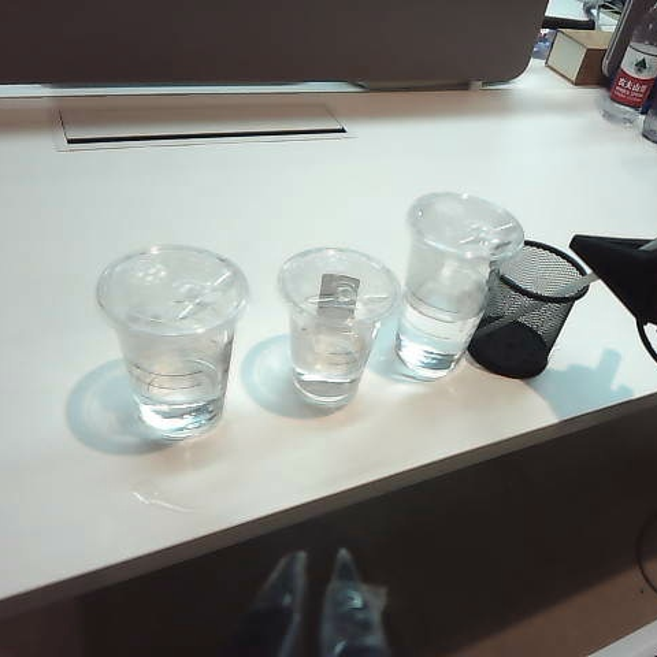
[request] How much jaw opening does the small cup at pixel [173, 300] require? Answer in cm.
[reply] 8.5 cm.
[request] The small cup at pixel [173, 300] — real length? Answer in cm.
[reply] 14.0 cm.
[request] Quick one: depth of the small cup at pixel [173, 300]? Answer in cm.
[reply] 41.2 cm.
